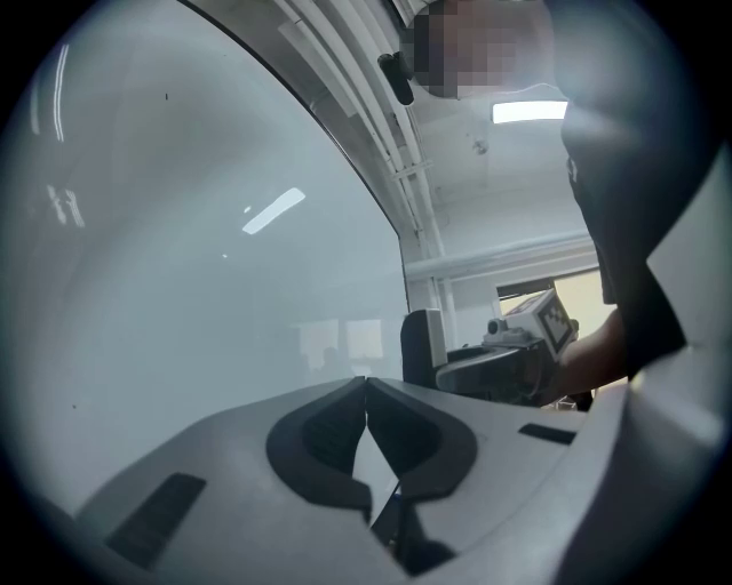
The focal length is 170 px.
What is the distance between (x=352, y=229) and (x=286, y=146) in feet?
0.68

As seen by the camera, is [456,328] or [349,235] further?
[456,328]

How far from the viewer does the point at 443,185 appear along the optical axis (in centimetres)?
232.4

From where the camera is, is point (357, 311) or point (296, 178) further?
point (357, 311)

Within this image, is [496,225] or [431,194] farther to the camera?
[431,194]

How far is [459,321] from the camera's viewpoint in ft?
7.07

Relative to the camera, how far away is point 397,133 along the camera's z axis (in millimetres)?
1413

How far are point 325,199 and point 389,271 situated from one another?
33.3 centimetres

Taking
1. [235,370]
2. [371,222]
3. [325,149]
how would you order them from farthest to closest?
[371,222]
[325,149]
[235,370]

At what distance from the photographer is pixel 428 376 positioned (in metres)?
0.15

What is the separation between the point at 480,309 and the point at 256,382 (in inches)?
100.93

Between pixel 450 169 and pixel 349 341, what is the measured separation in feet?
9.24

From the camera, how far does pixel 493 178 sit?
204.7cm

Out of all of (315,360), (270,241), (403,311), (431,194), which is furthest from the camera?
(431,194)

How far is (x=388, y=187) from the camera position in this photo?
7.407 feet

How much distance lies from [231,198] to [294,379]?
20.6 centimetres

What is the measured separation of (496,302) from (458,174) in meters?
1.94

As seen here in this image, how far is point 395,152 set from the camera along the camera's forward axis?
4.271ft

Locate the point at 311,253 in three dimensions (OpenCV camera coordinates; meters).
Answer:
(-0.079, -0.057, 0.239)

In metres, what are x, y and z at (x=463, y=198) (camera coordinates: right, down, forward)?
(1.516, -1.476, 2.295)

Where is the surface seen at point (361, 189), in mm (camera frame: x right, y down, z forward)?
(-14, -309, 469)

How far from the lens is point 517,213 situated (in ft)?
6.32

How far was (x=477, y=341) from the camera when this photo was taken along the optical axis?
6.634 feet
